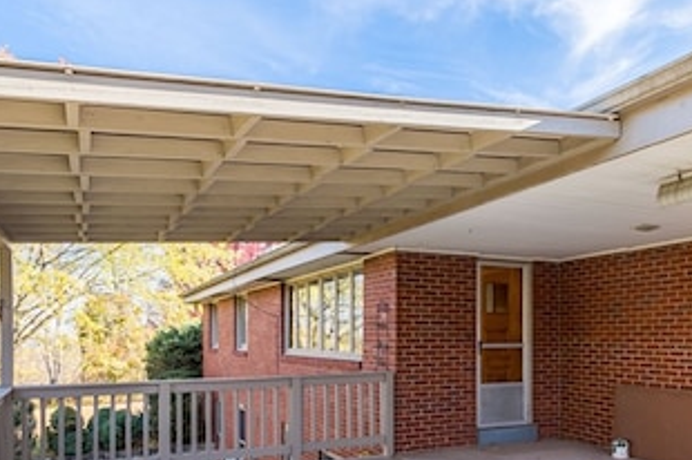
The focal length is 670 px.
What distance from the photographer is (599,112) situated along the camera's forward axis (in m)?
3.75

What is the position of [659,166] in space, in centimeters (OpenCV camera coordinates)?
(194, -40, 396)

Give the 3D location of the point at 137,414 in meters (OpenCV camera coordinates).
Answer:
(-5.03, 4.59, 16.88)

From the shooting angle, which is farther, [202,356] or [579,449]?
[202,356]

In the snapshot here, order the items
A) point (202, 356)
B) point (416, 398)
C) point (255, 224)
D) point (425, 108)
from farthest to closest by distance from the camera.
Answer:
point (202, 356) > point (416, 398) > point (255, 224) > point (425, 108)

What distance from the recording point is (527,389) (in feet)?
28.1

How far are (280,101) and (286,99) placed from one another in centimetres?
3

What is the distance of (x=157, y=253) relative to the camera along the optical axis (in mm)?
17160

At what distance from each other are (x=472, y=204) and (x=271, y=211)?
1.73 meters

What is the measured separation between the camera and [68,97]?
3.03 metres

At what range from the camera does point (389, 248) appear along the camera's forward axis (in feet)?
26.5

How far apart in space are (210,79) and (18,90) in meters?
0.74

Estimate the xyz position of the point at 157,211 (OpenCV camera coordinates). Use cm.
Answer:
(-154, -12, 601)

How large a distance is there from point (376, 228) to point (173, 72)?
168 inches

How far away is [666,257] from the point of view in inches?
278

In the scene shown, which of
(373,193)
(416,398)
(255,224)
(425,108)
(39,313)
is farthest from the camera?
(39,313)

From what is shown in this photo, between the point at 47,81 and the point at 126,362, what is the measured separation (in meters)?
15.1

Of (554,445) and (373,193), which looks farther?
(554,445)

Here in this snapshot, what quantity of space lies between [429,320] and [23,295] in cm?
1027

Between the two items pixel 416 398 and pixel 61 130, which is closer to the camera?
pixel 61 130

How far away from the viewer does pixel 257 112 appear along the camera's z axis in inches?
129

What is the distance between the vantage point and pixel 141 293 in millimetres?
16950

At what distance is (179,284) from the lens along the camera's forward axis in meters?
19.8
